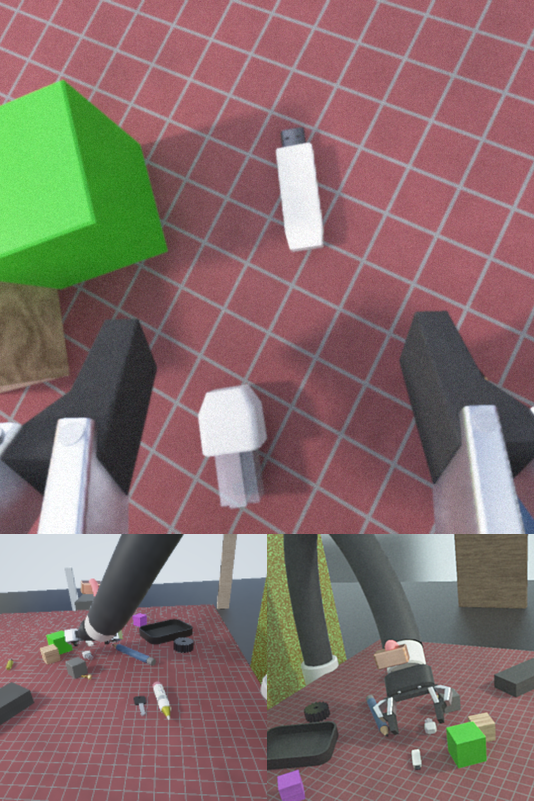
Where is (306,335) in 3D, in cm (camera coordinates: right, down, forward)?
(1.3, 2.2, 13.4)

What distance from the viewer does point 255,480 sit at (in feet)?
0.40

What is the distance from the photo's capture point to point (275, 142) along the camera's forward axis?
146mm

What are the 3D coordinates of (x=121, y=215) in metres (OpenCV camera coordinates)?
(-0.042, -0.015, 0.123)

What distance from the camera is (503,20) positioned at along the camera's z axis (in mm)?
135

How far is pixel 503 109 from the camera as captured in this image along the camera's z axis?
0.430ft

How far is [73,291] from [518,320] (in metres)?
0.15

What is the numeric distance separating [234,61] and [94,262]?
0.287 feet

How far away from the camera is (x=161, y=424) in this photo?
14.0 centimetres

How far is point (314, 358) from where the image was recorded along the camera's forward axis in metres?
0.13

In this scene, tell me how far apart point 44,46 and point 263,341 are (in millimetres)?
148

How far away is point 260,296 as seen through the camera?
0.14 m

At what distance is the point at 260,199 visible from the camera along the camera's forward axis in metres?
0.14

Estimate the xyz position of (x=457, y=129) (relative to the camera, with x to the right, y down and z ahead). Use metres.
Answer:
(0.062, -0.045, 0.133)

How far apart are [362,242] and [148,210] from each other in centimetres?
7.2

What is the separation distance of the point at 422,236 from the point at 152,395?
103 millimetres

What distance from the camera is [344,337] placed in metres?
0.13
